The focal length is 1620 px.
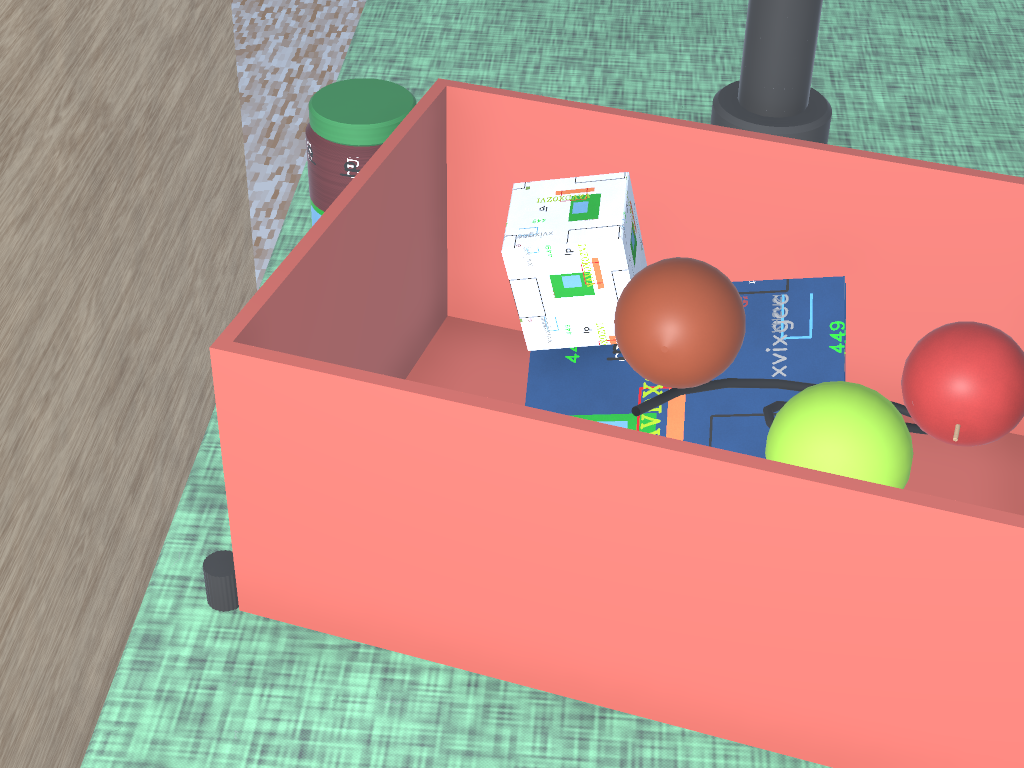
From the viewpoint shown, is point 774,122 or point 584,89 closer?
point 774,122

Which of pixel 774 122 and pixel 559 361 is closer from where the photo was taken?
pixel 559 361

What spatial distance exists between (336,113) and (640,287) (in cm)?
28.5

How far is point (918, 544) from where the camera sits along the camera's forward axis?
0.68 meters

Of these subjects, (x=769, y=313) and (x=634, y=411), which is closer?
(x=634, y=411)

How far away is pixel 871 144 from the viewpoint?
1.28 m

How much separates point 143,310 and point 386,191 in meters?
1.16

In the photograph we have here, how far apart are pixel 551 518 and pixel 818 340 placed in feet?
0.78

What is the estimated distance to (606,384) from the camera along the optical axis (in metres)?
0.93

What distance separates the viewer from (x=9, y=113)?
4.983ft

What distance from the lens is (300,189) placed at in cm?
120.8

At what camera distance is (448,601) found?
2.615ft

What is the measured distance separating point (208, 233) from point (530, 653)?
63.37 inches

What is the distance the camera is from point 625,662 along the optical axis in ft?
2.56

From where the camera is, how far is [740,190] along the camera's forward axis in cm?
94.8

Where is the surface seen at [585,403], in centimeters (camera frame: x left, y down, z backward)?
(-4.2, 1.1, -92.7)

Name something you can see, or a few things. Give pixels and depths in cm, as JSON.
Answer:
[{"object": "cap", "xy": [220, 581], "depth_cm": 83.9}, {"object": "box", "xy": [571, 257], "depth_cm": 88.0}]

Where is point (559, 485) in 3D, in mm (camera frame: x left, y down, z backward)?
(-21, 46, -730)
